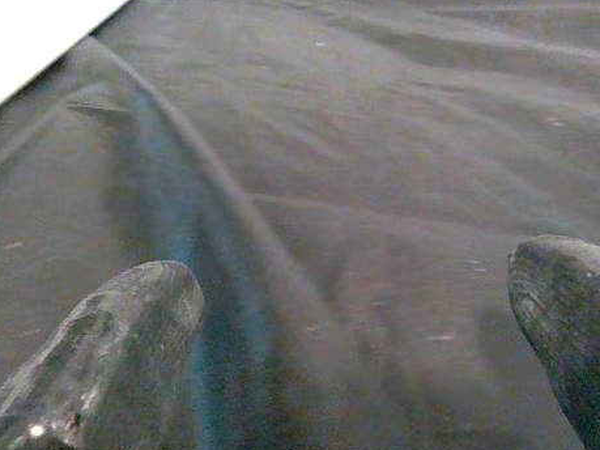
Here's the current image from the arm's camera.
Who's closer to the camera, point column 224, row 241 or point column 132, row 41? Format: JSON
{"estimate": "point column 224, row 241"}

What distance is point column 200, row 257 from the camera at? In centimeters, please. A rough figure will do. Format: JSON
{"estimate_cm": 16}

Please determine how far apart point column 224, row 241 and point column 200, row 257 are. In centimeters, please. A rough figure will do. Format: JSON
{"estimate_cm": 1}

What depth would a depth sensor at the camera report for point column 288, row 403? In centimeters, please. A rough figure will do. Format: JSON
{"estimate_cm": 12}

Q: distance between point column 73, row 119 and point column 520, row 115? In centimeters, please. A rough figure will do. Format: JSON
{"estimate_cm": 20}

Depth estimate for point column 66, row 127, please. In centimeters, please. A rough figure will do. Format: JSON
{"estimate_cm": 22}

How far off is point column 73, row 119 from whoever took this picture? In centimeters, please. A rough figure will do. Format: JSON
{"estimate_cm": 23}

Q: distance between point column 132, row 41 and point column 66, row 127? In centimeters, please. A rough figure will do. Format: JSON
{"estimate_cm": 12}

